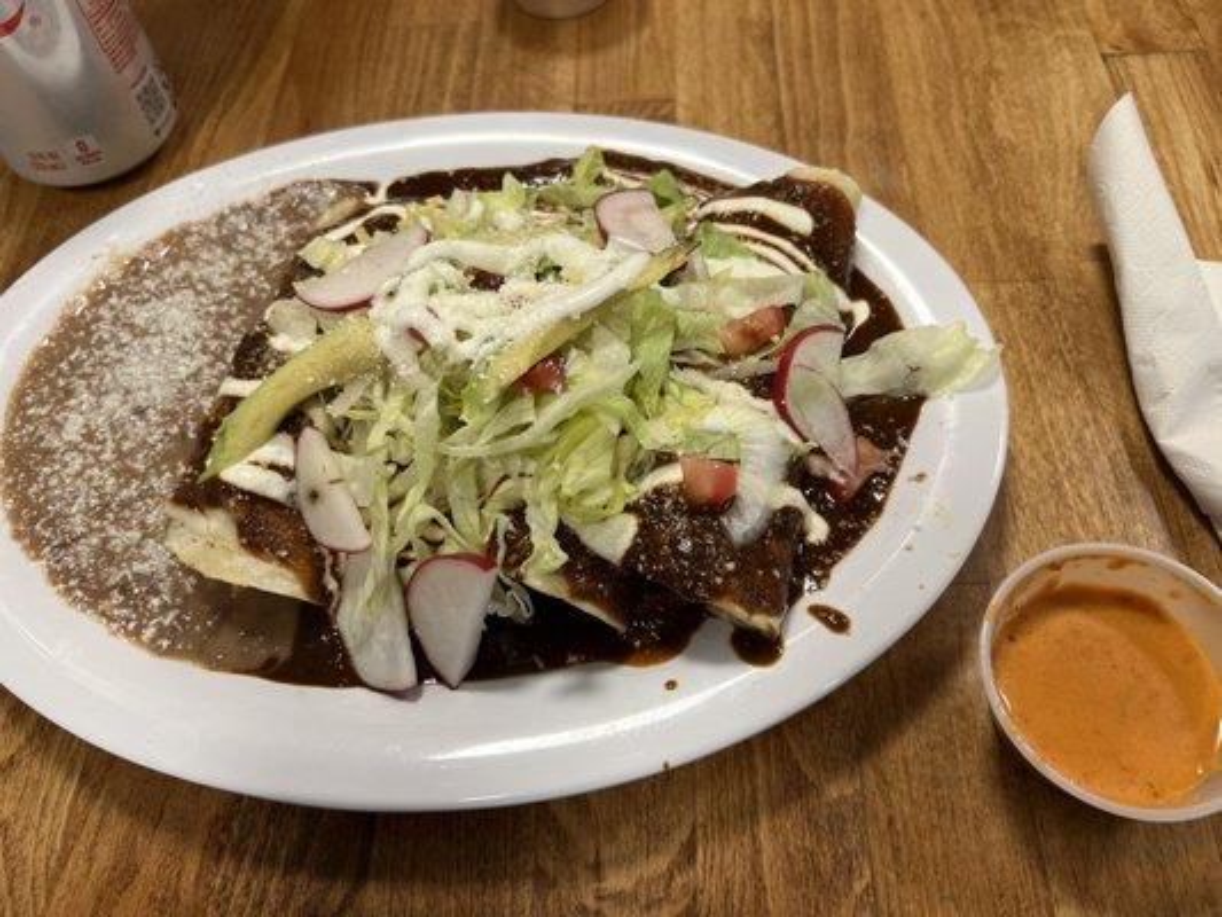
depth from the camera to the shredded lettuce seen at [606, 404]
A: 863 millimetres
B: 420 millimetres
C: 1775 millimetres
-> B
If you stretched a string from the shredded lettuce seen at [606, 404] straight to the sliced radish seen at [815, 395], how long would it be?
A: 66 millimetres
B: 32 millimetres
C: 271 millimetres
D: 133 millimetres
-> A
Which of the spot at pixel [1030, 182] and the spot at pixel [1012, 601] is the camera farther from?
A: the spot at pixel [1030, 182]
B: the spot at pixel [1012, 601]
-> A
